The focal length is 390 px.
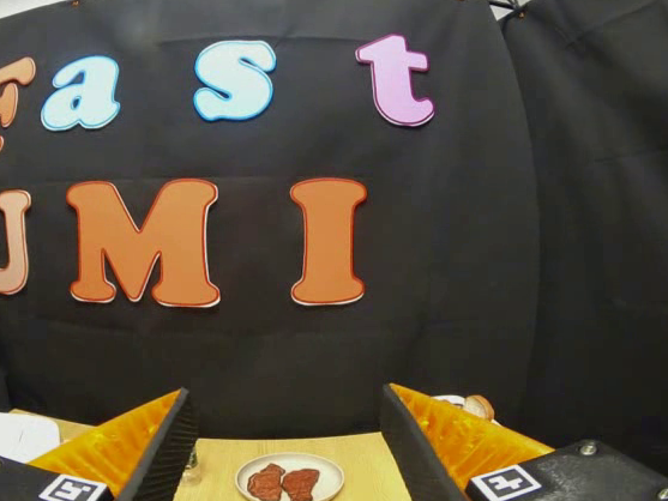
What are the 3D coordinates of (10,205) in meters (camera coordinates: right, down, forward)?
(-0.768, -0.108, 0.668)

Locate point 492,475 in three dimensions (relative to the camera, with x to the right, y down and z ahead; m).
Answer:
(0.042, 0.065, 0.075)

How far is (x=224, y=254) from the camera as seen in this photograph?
762mm

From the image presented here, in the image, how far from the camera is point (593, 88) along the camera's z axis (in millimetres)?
694

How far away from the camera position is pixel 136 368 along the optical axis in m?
0.754

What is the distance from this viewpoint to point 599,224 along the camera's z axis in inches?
27.82

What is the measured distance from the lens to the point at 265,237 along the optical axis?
77.4cm

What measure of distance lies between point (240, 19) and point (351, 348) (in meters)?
0.908

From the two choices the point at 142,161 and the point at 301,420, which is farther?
the point at 301,420

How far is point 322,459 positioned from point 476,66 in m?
1.088

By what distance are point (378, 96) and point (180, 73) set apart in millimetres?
454

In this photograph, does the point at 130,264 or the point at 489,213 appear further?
the point at 489,213

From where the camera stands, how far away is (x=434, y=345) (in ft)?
2.779

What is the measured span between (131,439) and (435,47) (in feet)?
3.375

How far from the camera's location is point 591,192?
72.4cm

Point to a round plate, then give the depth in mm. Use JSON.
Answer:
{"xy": [289, 481], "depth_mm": 585}

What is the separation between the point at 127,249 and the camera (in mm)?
723

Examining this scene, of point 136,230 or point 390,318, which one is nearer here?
point 136,230
